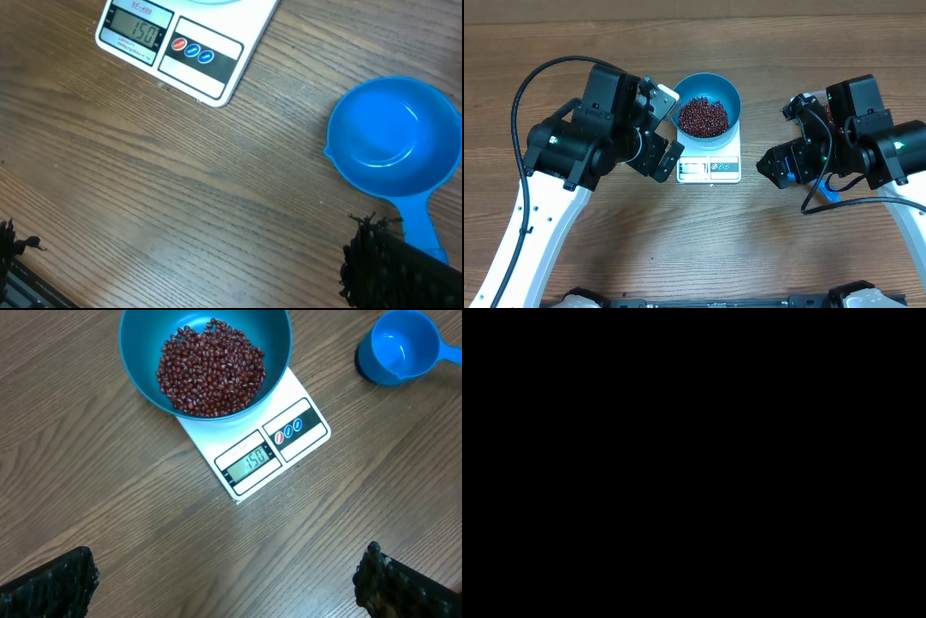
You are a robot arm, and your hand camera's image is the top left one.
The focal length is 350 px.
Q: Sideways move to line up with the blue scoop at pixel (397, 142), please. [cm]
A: Approximately 17.3 centimetres right.
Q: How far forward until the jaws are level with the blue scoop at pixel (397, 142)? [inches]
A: 7.0 inches along the approach axis.
